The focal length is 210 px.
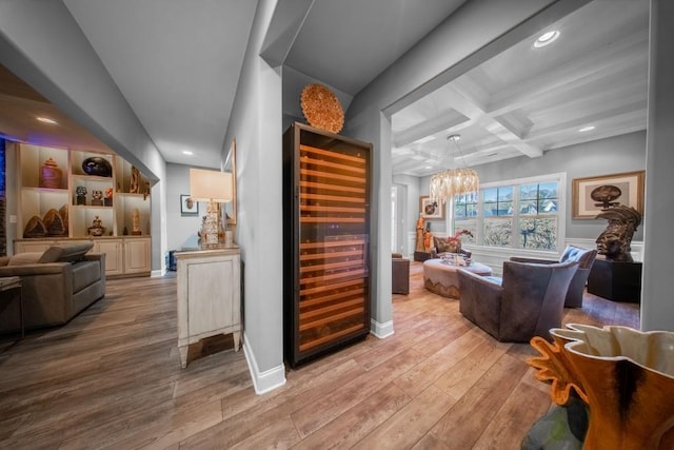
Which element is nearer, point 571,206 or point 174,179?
point 571,206

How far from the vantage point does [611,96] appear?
101 inches

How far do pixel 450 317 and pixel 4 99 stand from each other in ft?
19.3

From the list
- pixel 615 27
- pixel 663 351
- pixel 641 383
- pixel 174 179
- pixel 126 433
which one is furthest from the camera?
pixel 174 179

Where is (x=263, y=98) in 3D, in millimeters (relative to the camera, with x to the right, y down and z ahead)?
(-510, -881, 1468)

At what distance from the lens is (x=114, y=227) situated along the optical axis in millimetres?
4340

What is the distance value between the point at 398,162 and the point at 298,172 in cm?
413

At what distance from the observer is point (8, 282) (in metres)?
1.93

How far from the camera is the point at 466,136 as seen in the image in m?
3.76

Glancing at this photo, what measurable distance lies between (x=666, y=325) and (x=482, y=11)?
1.90m

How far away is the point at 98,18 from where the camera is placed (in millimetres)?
1578

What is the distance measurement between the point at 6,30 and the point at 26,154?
4605 millimetres

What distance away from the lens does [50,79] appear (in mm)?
1373

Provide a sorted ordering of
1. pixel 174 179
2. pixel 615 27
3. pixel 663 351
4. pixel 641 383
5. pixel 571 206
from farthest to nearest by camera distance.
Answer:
pixel 174 179, pixel 571 206, pixel 615 27, pixel 663 351, pixel 641 383

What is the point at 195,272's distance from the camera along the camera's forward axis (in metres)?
1.72

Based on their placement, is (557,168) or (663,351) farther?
(557,168)

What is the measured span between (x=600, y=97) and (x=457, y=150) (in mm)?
1935

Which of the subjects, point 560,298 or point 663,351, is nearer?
point 663,351

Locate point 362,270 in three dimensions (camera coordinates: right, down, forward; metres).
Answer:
(0.26, 0.46, 2.13)

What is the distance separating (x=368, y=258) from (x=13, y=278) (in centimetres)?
337

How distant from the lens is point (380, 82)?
2158mm

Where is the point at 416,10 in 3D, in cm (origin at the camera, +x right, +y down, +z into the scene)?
(58, -156, 153)

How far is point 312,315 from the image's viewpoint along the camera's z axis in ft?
6.01
